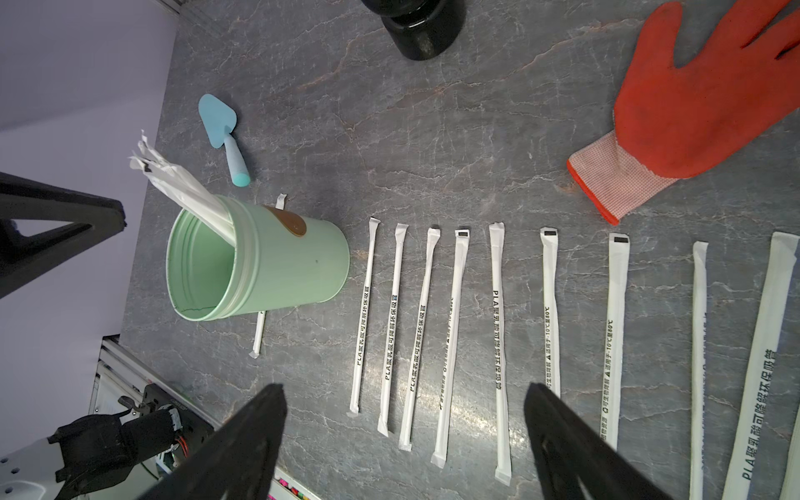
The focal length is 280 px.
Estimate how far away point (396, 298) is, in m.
0.33
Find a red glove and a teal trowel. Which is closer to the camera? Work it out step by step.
Red glove: pixel (690, 111), depth ≈ 22.5 cm
Teal trowel: pixel (218, 115), depth ≈ 49.3 cm
Compare the depths: 22.5 < 49.3
Closer to the camera: red glove
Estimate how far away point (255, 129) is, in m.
0.47
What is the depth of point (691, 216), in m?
0.23
